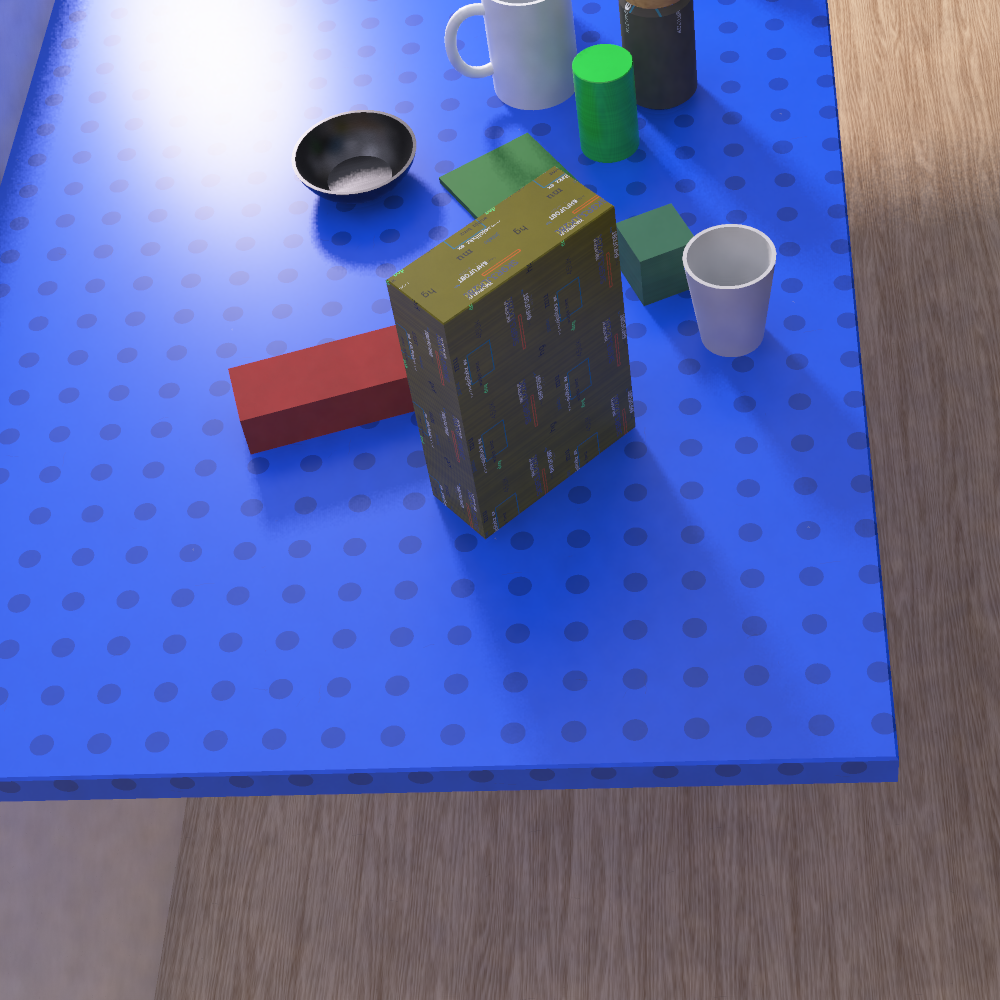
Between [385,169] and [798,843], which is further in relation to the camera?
[798,843]

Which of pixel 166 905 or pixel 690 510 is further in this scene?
pixel 166 905

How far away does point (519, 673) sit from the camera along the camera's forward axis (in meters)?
1.361

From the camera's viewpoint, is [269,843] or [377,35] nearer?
[377,35]

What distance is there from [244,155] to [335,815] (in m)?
0.803

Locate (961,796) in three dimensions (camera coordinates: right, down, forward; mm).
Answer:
(489, 314, 2142)

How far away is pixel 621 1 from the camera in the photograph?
1644 mm

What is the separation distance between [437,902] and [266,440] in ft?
2.592

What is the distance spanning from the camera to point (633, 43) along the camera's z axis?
5.441ft

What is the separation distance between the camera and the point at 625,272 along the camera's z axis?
5.188ft

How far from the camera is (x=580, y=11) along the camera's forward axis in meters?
1.807

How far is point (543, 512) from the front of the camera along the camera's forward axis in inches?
56.98

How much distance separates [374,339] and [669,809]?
2.754 ft

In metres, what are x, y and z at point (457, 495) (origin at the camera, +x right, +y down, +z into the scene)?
(-0.030, -0.003, 1.429)

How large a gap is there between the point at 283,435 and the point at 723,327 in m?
0.336

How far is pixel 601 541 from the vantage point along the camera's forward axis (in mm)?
1424

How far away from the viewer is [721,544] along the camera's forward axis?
1411 mm
